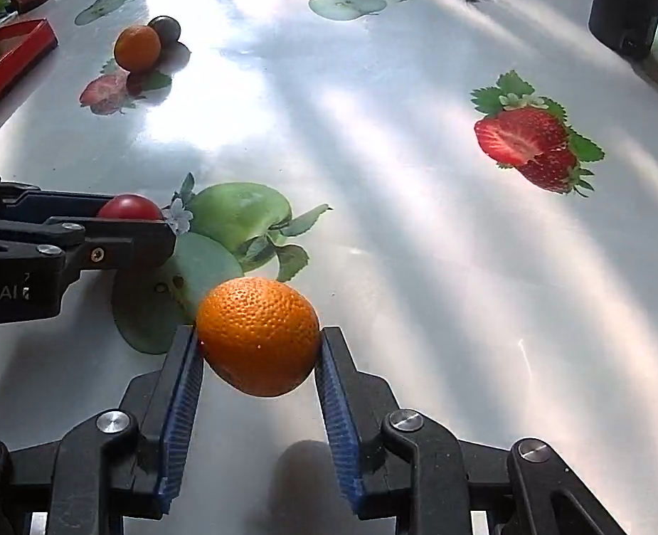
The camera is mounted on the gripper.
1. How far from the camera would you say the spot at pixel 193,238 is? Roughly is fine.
0.19 m
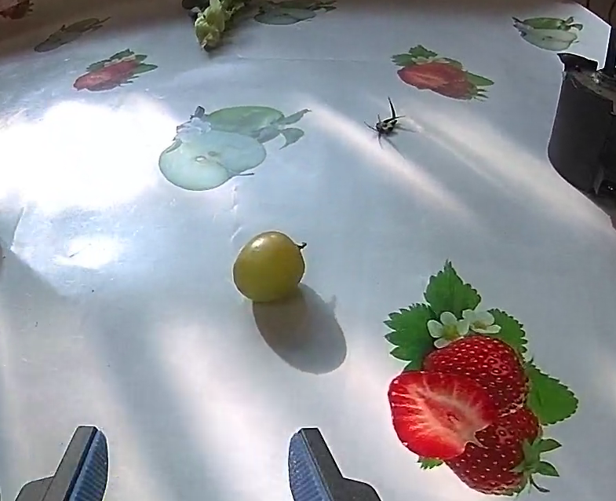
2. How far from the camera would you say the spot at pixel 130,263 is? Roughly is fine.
0.21 m
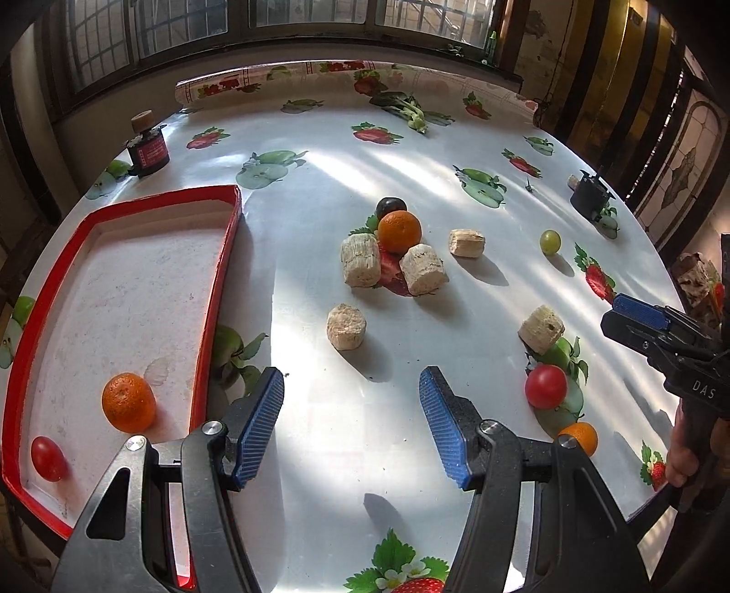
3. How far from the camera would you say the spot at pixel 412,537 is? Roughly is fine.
0.11 m
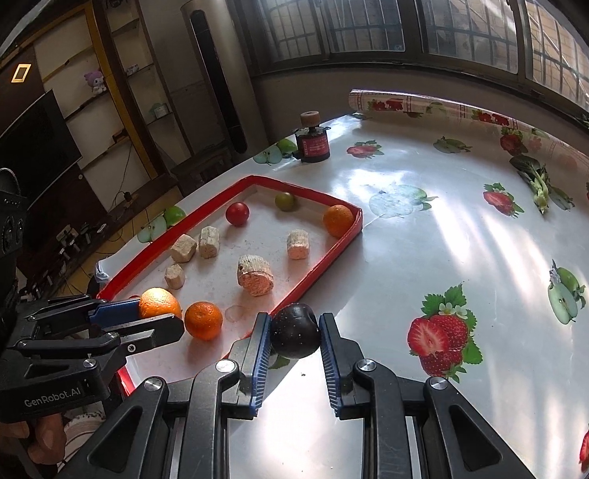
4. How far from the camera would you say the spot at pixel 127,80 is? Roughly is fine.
1.23 m
